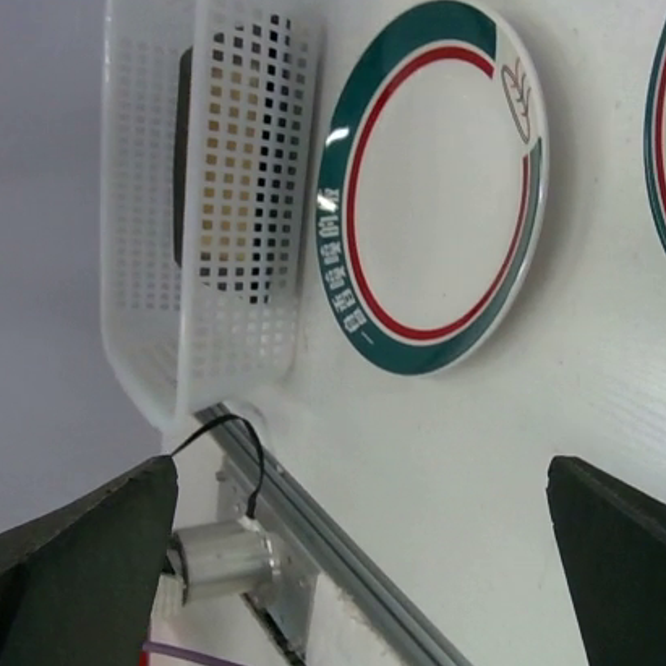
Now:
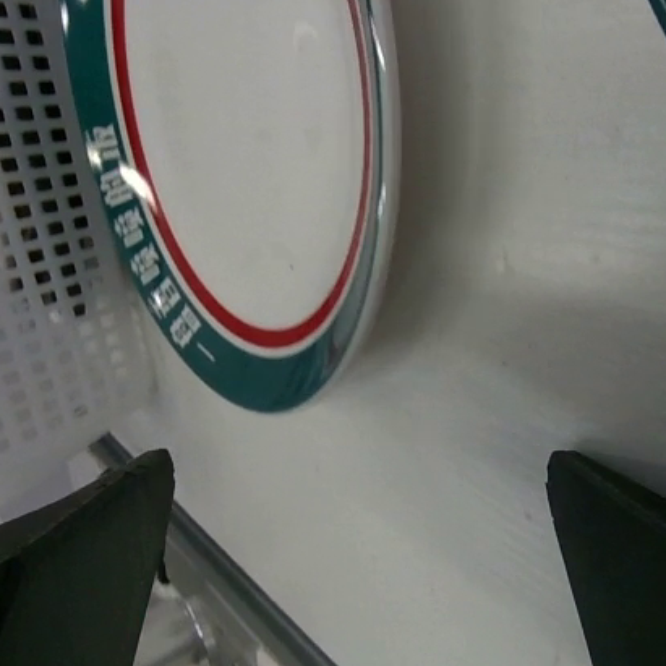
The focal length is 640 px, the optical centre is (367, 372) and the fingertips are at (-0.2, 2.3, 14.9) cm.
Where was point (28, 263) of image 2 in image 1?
[249, 274]
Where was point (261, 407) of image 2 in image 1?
[403, 372]
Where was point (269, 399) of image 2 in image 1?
[409, 368]
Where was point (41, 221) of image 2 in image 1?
[264, 250]
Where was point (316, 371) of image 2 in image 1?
[450, 353]
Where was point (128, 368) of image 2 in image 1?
[279, 350]
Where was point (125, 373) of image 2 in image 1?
[276, 353]
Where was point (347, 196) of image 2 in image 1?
[493, 262]
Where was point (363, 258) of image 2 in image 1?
[499, 294]
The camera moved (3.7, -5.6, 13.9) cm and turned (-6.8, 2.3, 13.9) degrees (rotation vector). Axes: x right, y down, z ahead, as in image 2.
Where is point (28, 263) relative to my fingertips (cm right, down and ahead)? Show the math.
Same point in image 1: (249, 274)
Lens distortion: small
Without the rotation = (249, 274) rotated by (6.8, -2.3, -13.9) degrees = (189, 230)
Parallax in x = 189 - 28 = 161 px
Pixels from centre = 189 - 367 = -178 px
Depth = (focal length × move right - pixels from centre × move ahead) / parallax = (640 × 3.7 - (-178) × 13.9) / 161 = (2368 - (-2474.2)) / 161 = 4842.2 / 161 = 30.1 cm
Right of the camera ≈ -16.1 cm
Down from the camera ≈ -5.2 cm
Offset = (right, down, depth) - fingertips = (-16.1, -5.2, 30.1) - (-0.2, 2.3, 14.9) = (-15.9, -7.5, 15.2) cm
Between the fingers? no
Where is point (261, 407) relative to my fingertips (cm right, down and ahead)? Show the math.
Same point in image 1: (403, 372)
Lens distortion: small
Without the rotation = (403, 372) rotated by (6.8, -2.3, -13.9) degrees = (367, 291)
Parallax in y = 291 - 407 = -116 px
Pixels from centre = 291 - 372 = -81 px
Depth = (focal length × move down - pixels from centre × move ahead) / parallax = (640 × (-5.6) - (-81) × 13.9) / (-116) = (-3584 - (-1125.9)) / (-116) = -2458.1 / (-116) = 21.2 cm
Right of the camera = (x - centre x) × depth / focal length = (261 - 367) × 21.2 / 640 = -3.5 cm
Down from the camera = (y - centre y) × depth / focal length = (407 - 372) × 21.2 / 640 = 1.2 cm
Offset = (right, down, depth) - fingertips = (-3.5, 1.2, 21.2) - (-0.2, 2.3, 14.9) = (-3.3, -1.1, 6.3) cm
Between the fingers? no
